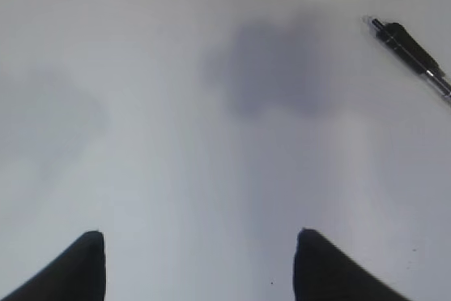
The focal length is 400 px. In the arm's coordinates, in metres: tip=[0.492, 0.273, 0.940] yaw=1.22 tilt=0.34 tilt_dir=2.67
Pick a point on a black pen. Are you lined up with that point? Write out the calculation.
Black pen: pixel (392, 33)
Spot straight below the gripper: (185, 191)
Error right in the image ≈ 0.144 m
Error up in the image ≈ 0.112 m
Image right, in the arm's axes = (cos(yaw), sin(yaw)) = (cos(1.22), sin(1.22)) = (0.344, 0.939)
Image up, in the arm's axes = (-sin(yaw), cos(yaw)) = (-0.939, 0.344)
Move = error right × image right + error up × image up = 0.144 × (0.344, 0.939) + 0.112 × (-0.939, 0.344) = (-0.056, 0.174) m
New position = tip + move = (0.492, 0.273) + (-0.056, 0.174) = (0.436, 0.447) m
Length of the move = √((-0.056)² + 0.174²) = 0.183 m
Lined up (within 0.02 m)? 0.183 ≥ 0.02, so no
